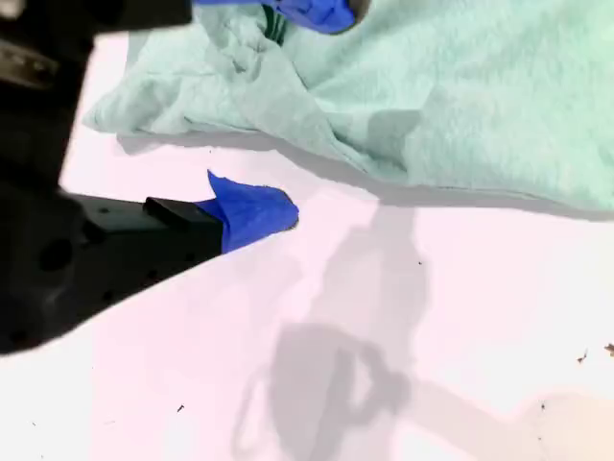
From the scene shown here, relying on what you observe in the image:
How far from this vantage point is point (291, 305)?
161 millimetres

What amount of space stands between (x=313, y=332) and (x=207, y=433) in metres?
0.076

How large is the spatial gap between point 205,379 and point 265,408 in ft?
0.130

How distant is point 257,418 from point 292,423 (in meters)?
0.019

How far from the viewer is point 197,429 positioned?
180mm

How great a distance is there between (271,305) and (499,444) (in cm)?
9.7

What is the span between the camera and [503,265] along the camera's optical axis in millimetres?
117

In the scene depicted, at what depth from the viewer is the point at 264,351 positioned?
0.164 metres

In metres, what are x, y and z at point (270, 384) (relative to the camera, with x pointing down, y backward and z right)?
(0.063, -0.159, -0.017)

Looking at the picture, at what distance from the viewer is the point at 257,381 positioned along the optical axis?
164 millimetres

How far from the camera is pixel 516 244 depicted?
117mm

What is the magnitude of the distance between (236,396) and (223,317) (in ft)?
0.120

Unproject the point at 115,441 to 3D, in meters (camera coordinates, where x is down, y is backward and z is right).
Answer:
(0.118, -0.216, -0.112)

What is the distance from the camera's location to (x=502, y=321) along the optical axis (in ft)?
0.376

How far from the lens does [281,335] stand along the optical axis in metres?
0.161

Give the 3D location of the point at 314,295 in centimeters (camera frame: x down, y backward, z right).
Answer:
(2.4, -15.5, 0.2)

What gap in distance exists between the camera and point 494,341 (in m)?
0.114

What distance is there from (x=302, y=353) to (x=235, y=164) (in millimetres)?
105
